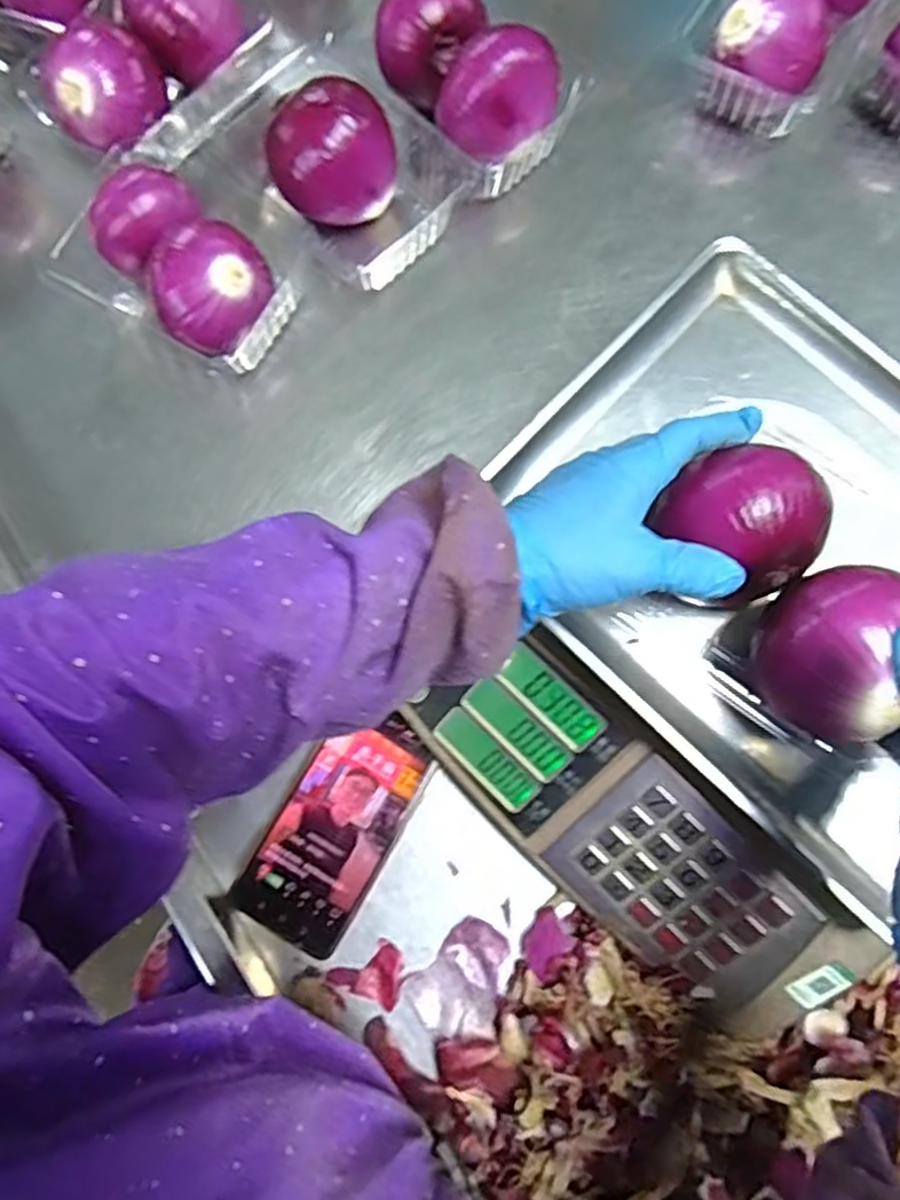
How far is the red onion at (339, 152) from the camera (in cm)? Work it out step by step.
Opposite edges: (332, 75), (332, 228)
Physical size across the view: about 11.3 cm
Size in the image = 228 - 75 = 153 px
Focal length: about 750 px
Depth = focal length * physical size / size in the image = 750 * 11.3 / 153 = 55.4 cm
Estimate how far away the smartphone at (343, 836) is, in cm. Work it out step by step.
Opposite edges: (405, 720), (273, 933)
Physical size across the view: about 16.3 cm
Size in the image = sqrt((405 - 273)^2 + (933 - 720)^2) = 251 px
Depth = focal length * physical size / size in the image = 750 * 16.3 / 251 = 48.7 cm
